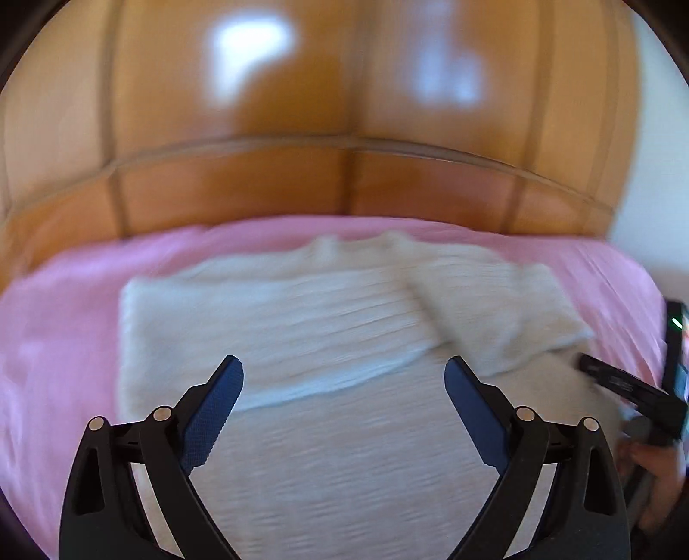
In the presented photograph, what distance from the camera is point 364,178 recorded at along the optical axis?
379 mm

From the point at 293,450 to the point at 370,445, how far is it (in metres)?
0.05

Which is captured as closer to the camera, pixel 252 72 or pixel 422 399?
pixel 422 399

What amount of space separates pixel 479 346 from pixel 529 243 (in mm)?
379

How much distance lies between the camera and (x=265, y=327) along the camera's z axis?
0.659ft

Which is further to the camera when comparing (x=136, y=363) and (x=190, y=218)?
(x=190, y=218)

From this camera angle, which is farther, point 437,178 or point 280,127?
point 437,178

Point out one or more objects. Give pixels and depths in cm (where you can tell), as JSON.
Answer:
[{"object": "whole cream ribbed knit garment", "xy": [302, 328], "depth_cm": 20.6}, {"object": "pink bed sheet", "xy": [56, 328]}]

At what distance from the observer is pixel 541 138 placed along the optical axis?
361 mm

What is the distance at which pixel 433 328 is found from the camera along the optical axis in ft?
0.79

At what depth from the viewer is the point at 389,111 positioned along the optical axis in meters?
0.32

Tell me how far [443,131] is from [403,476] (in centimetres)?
44.4

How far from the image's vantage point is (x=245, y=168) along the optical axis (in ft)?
1.09

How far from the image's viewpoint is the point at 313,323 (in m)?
0.21

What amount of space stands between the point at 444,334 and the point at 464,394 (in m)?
0.16

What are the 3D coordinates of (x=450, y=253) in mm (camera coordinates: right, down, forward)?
(135, -48, 321)

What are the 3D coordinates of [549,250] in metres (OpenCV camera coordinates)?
(0.440, -0.085, 0.445)

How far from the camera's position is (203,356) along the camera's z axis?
0.606 ft
